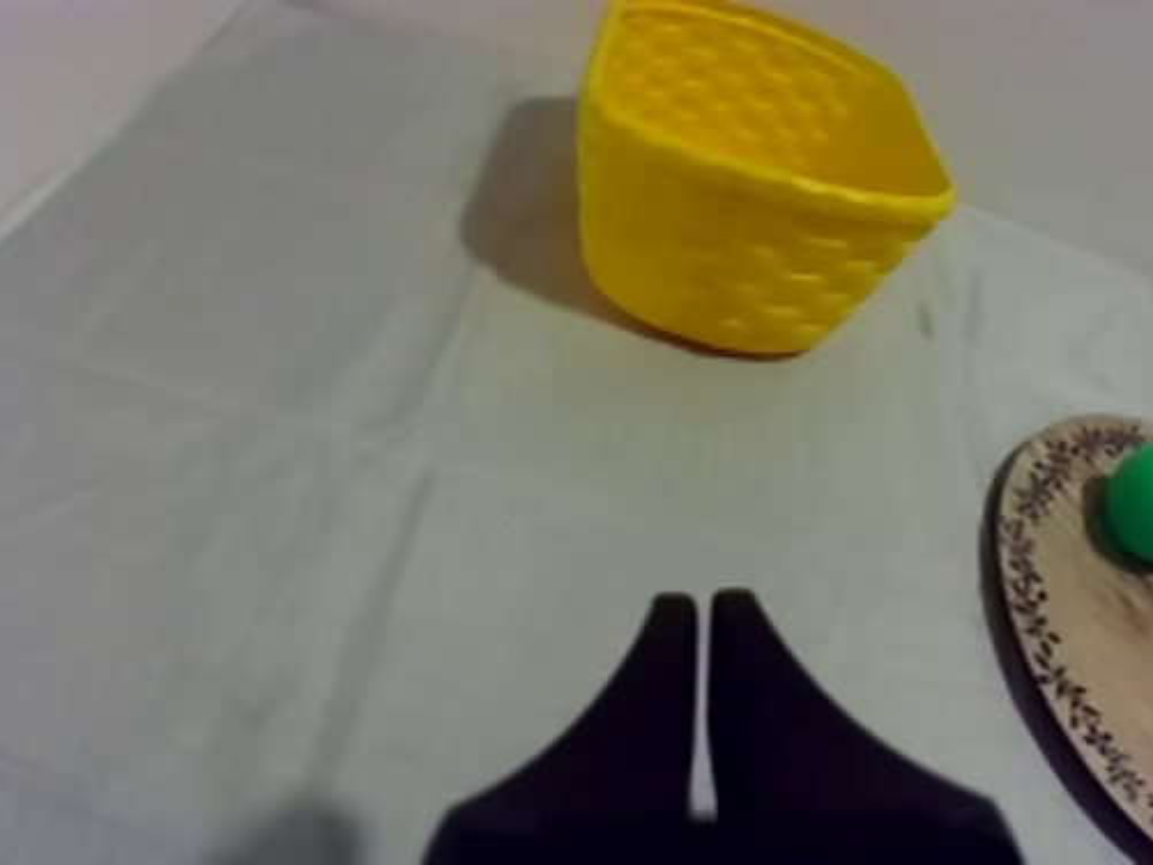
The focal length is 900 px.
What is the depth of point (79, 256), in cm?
37.2
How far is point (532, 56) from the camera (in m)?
0.63
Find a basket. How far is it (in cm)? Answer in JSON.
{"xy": [753, 180], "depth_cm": 36.9}
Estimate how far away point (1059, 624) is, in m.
0.39
